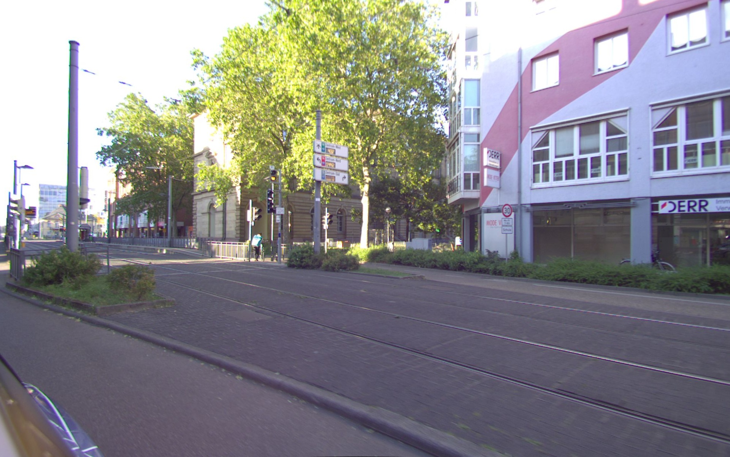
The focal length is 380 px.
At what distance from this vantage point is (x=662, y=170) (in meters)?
13.8

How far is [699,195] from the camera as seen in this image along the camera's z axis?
12.9 metres

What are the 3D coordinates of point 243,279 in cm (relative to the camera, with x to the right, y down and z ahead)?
(-420, 184, 1376)

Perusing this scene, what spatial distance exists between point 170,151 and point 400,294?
45772 millimetres

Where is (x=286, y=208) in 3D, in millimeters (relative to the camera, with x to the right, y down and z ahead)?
(-5976, -1453, 31213)

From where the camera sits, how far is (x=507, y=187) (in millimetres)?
17880

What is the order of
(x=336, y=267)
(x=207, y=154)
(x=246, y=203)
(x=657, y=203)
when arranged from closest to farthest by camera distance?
1. (x=336, y=267)
2. (x=657, y=203)
3. (x=246, y=203)
4. (x=207, y=154)

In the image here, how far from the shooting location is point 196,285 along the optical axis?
12082 mm

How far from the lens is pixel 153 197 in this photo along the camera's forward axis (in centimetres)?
4854

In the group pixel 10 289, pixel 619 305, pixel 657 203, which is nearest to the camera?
pixel 619 305

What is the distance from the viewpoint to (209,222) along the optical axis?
42.4 meters

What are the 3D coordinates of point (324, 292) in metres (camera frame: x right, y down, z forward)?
(-0.98, 1.76, 10.52)

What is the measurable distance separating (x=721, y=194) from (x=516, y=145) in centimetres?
737

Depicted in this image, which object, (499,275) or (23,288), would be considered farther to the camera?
(499,275)

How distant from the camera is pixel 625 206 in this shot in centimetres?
1692

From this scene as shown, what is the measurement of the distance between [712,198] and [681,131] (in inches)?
96.3

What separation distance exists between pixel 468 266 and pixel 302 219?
28.1m

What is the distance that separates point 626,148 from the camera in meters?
14.5

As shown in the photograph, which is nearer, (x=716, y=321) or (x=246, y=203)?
(x=716, y=321)

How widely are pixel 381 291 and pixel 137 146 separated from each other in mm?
45617

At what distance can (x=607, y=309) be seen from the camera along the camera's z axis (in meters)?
8.87

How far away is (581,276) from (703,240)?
19.6 ft
